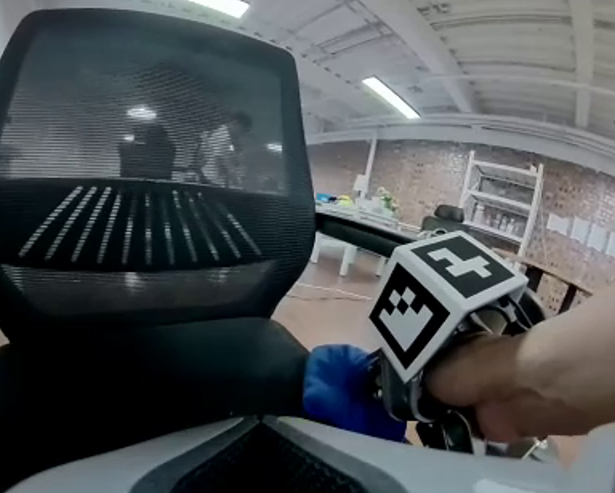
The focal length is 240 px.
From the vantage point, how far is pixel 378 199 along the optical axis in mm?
3059

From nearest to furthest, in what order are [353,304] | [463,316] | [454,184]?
[463,316] < [353,304] < [454,184]

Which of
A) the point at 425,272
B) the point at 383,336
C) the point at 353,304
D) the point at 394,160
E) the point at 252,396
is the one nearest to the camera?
the point at 425,272

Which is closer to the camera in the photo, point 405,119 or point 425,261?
point 425,261

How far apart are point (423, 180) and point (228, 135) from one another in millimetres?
4836

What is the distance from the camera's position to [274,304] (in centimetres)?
43.2

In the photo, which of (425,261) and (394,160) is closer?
(425,261)

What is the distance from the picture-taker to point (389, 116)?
4715 mm

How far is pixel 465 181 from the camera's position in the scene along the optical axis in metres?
3.726

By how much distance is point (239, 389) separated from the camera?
0.248m

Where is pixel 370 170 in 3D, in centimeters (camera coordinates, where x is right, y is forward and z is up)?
(132.3, 516.1, 158.7)

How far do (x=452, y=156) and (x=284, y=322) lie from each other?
4.367 m

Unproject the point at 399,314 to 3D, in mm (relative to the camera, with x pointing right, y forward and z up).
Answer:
(63, 158, -44)

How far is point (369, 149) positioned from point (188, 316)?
5.480 m

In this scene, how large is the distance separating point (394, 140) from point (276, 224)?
5251mm

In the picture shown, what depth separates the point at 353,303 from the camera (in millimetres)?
2001

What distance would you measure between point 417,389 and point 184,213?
31.9cm

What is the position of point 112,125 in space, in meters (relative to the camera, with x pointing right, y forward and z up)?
(-0.234, 0.242, 0.171)

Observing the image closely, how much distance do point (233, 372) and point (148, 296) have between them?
6.53 inches

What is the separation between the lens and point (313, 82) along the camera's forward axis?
3929 mm

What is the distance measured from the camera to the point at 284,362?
0.324m

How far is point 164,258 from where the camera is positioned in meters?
0.289

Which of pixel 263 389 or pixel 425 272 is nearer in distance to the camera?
pixel 425 272
